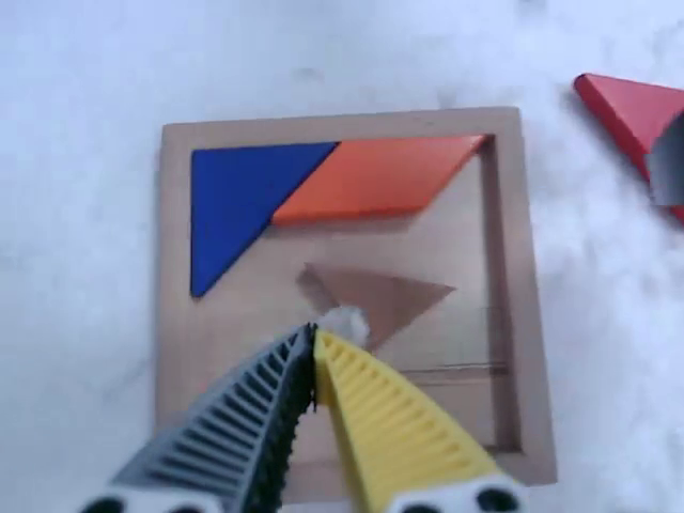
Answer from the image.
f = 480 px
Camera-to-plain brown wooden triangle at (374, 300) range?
15.9 cm
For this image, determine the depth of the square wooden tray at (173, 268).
15.3 cm
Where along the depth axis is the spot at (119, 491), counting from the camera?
7.4 cm
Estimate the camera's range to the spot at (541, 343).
15.2 cm
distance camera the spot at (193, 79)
17.2 cm
